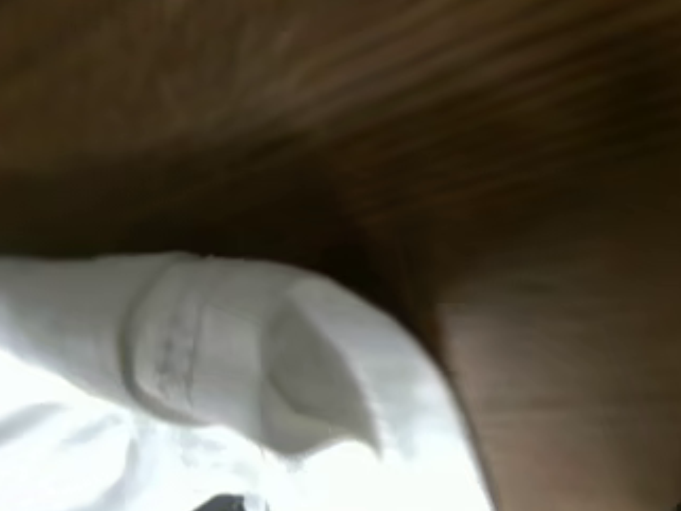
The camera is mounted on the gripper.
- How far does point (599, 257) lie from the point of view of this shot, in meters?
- around 0.08 meters
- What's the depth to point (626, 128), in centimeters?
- around 7 centimeters
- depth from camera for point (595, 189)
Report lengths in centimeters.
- around 7 centimeters
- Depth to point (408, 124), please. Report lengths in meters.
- around 0.08 meters
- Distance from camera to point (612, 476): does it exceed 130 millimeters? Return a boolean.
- false
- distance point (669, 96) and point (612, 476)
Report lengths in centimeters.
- around 6 centimeters
